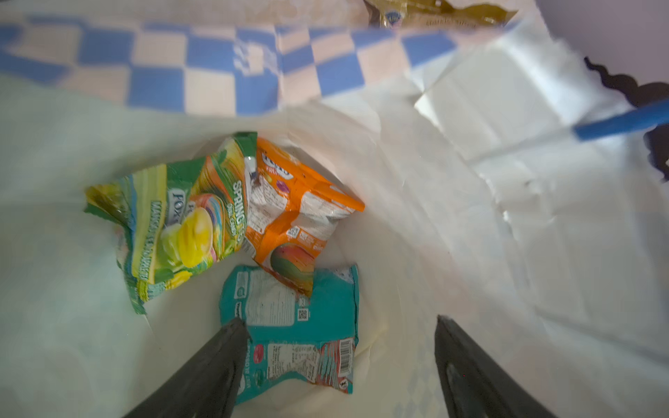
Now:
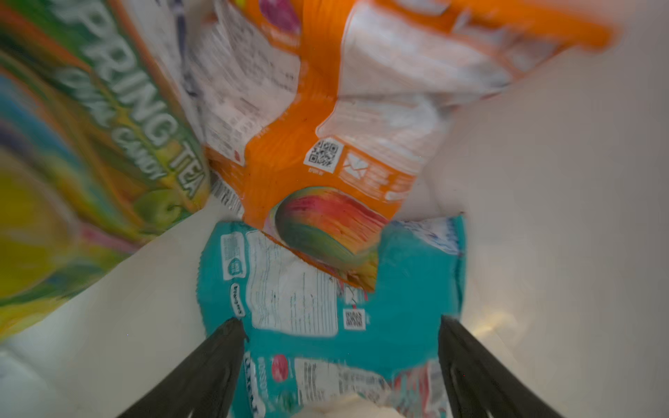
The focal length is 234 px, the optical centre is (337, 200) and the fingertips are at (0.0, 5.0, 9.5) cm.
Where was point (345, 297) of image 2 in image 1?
[299, 303]
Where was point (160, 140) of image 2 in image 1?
[239, 222]
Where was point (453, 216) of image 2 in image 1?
[352, 266]
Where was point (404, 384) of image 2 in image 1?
[326, 351]
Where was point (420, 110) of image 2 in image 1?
[324, 220]
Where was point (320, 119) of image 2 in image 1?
[292, 219]
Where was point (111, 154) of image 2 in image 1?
[227, 225]
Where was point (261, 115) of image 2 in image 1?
[271, 216]
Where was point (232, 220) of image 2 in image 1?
[244, 264]
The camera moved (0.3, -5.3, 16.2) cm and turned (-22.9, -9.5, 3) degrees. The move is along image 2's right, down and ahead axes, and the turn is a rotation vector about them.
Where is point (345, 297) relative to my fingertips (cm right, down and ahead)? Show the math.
In image 1: (299, 303)
Lens distortion: small
Corrected for the turn = (299, 303) rotated by (22.9, 9.5, -3) degrees = (343, 203)
Shift in y = 203 - 297 = -94 px
Pixels from centre = 203 - 200 = 3 px
Depth = (focal length * move down - pixels from centre * move ahead) / shift = (234 * (-5.3) - 3 * 16.2) / (-94) = (-1240.2 - 48.6) / (-94) = -1288.8 / (-94) = 13.7 cm
Right of the camera ≈ 0.5 cm
Down from the camera ≈ 5.4 cm
From the fingertips = (right, down, depth) - fingertips = (0.5, 5.4, 13.7) - (0.0, 5.0, 9.5) = (0.5, 0.4, 4.2) cm
Would the fingertips close on that exact spot? no
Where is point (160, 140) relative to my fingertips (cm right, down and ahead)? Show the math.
In image 1: (239, 222)
Lens distortion: small
Corrected for the turn = (239, 222) rotated by (22.9, 9.5, -3) degrees = (278, 131)
Shift in x = 278 - 160 = 118 px
Pixels from centre = 278 - 337 = -59 px
Depth = (focal length * move right - pixels from centre * move ahead) / shift = (234 * 0.3 - (-59) * 16.2) / 118 = (70.2 - (-955.8)) / 118 = 1026 / 118 = 8.7 cm
Right of the camera = (x - centre x) * depth / focal length = (160 - 337) * 8.7 / 234 = -6.6 cm
Down from the camera = (y - centre y) * depth / focal length = (140 - 200) * 8.7 / 234 = -2.2 cm
From the fingertips = (right, down, depth) - fingertips = (-6.6, -2.2, 8.7) - (0.0, 5.0, 9.5) = (-6.6, -7.2, -0.8) cm
Would the fingertips close on that exact spot? no
